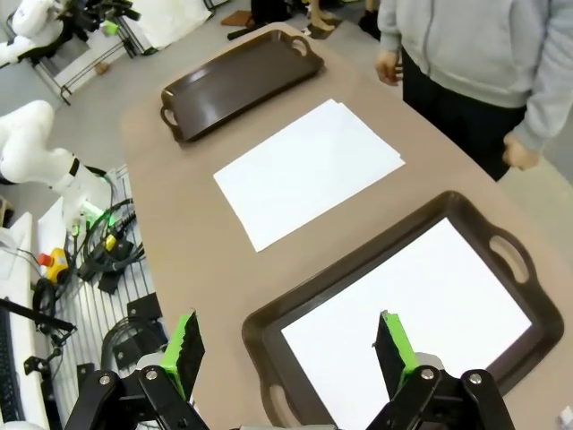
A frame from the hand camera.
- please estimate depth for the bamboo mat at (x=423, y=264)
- Not in this picture
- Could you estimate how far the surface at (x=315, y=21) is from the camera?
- 218.9 centimeters
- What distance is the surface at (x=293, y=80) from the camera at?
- 68.0 centimeters
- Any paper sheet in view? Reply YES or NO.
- YES
